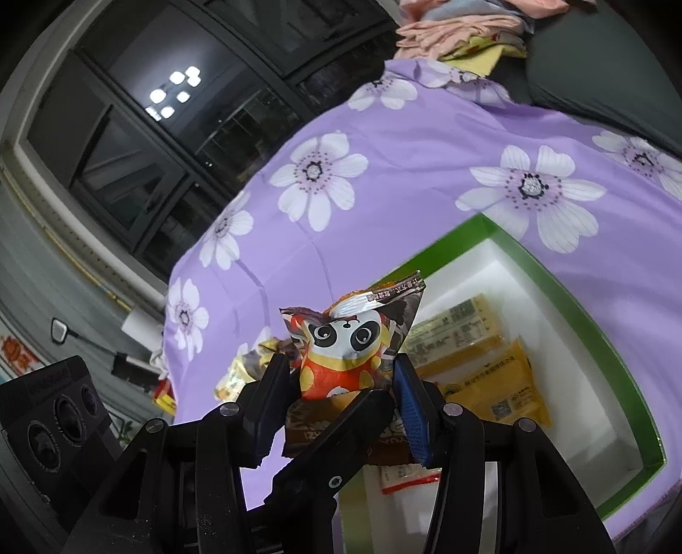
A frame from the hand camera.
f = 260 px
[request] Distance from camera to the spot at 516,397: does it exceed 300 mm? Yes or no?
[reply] no
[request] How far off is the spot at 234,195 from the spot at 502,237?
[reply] about 1278 mm
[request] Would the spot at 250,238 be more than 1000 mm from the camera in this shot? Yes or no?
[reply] no
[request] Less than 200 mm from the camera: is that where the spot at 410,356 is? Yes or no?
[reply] no
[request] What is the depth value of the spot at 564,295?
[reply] about 133 mm
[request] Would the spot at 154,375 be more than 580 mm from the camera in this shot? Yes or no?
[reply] yes
